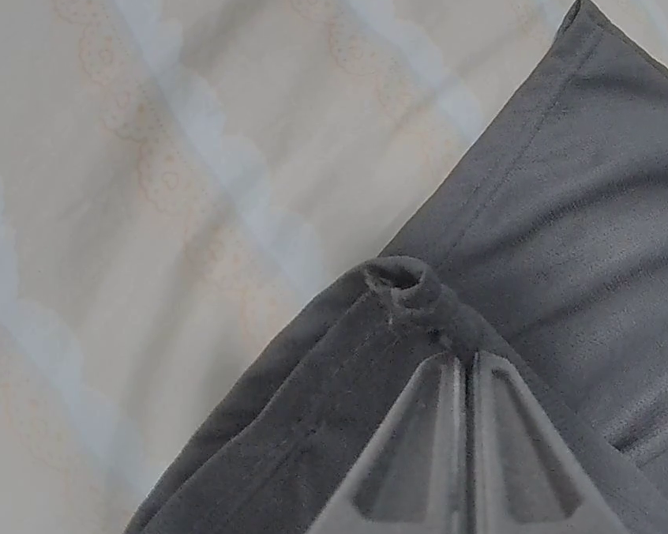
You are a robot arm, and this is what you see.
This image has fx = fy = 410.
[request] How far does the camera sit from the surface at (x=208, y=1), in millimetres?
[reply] The surface at (x=208, y=1) sits about 130 millimetres away.
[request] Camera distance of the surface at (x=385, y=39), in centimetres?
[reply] Roughly 13.7 centimetres from the viewpoint.
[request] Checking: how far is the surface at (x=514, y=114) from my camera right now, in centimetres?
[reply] That's 13.6 centimetres.
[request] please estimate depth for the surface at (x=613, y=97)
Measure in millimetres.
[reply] Somewhere near 136 millimetres.
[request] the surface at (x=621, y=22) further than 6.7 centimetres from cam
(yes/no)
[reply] Yes.
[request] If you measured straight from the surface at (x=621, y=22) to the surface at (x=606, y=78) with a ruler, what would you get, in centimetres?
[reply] Approximately 5.6 centimetres.
